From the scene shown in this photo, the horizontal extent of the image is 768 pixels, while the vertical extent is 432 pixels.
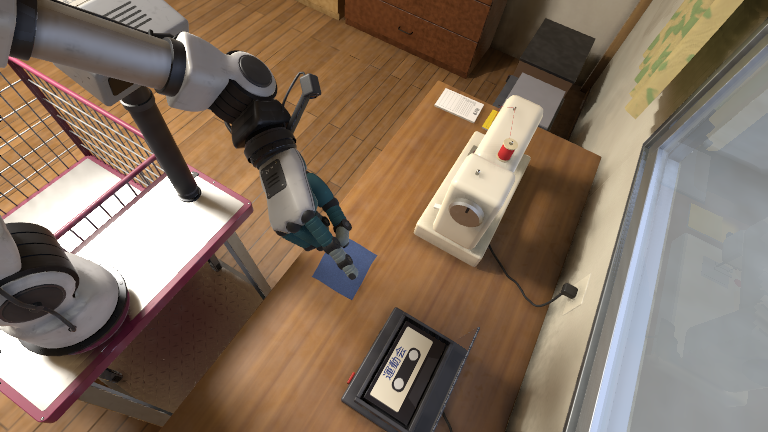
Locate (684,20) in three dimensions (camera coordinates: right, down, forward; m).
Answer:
(0.669, -0.435, 0.875)

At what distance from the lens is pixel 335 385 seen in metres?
0.861

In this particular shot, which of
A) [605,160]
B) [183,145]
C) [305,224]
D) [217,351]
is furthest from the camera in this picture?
[183,145]

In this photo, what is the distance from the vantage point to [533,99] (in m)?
1.638

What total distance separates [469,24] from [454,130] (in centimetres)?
125.3

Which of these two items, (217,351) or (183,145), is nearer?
(217,351)

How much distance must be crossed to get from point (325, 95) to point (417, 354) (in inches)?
71.51

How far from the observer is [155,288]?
0.769 m

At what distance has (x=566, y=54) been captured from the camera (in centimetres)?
200.7

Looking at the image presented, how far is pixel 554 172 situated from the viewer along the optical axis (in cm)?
125.3

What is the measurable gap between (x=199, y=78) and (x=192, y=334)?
48.58 inches

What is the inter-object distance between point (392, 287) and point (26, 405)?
0.715 metres

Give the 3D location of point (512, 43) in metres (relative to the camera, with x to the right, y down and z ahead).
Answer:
(0.862, -1.157, 2.635)

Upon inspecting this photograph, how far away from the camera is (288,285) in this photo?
0.967 m

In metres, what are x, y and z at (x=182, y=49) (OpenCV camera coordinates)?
(-0.217, -0.179, 0.422)

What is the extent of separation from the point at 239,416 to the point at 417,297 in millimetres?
470

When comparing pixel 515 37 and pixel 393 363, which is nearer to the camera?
pixel 393 363

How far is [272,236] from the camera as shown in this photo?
70.95 inches

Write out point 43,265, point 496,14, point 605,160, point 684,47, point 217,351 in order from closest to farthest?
point 43,265, point 684,47, point 605,160, point 217,351, point 496,14

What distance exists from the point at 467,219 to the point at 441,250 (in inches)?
8.56

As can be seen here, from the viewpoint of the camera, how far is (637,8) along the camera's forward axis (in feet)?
6.896

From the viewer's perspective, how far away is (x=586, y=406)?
62.5 cm
